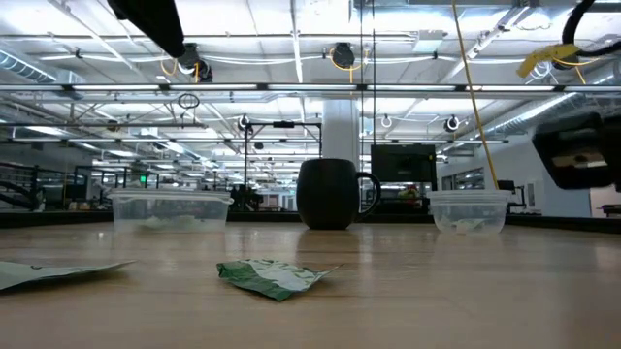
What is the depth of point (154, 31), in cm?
25.8
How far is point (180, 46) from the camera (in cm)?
26.4
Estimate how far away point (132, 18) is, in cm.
26.2
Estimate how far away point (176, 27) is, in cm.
23.3
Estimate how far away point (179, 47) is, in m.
0.264
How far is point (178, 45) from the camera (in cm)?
26.3
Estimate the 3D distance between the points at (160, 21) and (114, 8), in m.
0.105
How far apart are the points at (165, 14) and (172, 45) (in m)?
0.036
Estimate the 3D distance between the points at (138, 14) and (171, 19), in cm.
5.0
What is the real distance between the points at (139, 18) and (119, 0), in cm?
2.0
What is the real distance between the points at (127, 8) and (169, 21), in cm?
5.7
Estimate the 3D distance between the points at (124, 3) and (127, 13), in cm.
0.7
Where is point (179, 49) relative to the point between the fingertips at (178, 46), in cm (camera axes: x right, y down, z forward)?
-0.4, -0.2, 1.3
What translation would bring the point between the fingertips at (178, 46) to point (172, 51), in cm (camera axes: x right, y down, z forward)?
-0.9, 0.0, 1.1
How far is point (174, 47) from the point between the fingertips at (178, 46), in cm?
1.5
